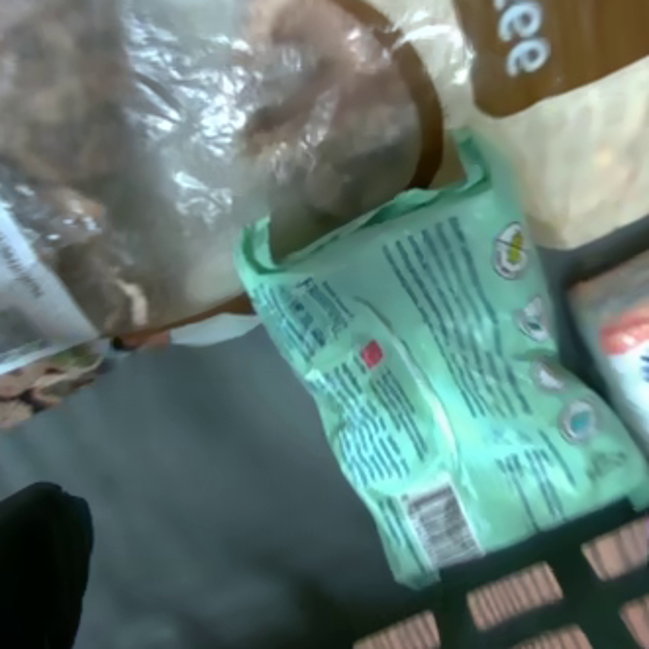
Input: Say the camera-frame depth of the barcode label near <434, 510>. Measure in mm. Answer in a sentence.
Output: From where the picture was taken, the barcode label near <434, 510> is about 177 millimeters away.
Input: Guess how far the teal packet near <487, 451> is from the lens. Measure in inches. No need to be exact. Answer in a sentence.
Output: The distance from the camera to the teal packet near <487, 451> is 7 inches.
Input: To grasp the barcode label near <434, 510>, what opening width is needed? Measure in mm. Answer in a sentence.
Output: The breadth of the barcode label near <434, 510> is about 14 millimeters.
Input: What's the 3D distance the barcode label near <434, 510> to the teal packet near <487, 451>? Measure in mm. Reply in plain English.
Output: Straight-line distance, the barcode label near <434, 510> to the teal packet near <487, 451>: 24 millimeters.
